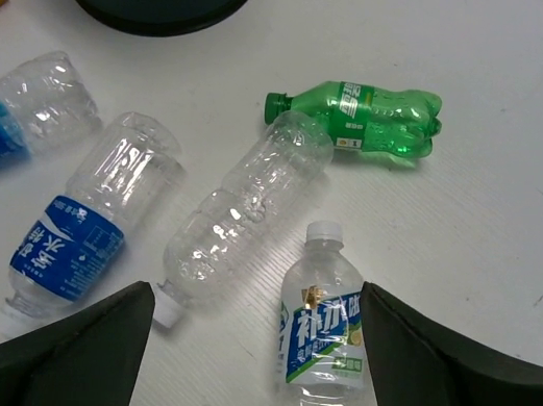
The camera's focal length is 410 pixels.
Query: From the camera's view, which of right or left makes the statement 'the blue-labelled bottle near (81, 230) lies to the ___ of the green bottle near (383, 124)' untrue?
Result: right
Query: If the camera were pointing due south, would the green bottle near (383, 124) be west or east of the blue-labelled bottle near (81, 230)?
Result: west
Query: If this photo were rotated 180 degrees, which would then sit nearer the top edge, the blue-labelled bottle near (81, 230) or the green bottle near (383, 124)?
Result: the blue-labelled bottle
